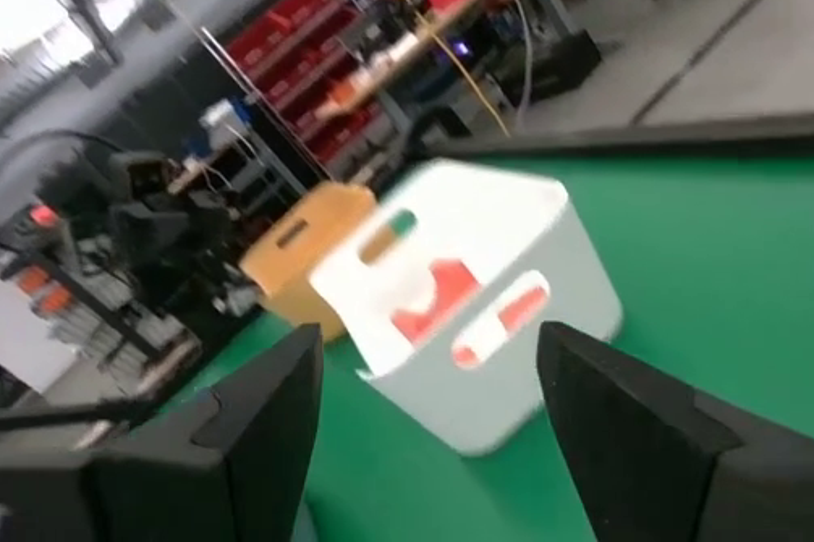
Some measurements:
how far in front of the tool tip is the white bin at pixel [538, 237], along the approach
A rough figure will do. 13 centimeters
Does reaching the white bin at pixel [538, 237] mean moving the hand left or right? right
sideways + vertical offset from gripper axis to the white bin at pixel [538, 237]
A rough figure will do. right: 6 centimeters, down: 2 centimeters
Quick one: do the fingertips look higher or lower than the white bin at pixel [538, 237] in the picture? lower
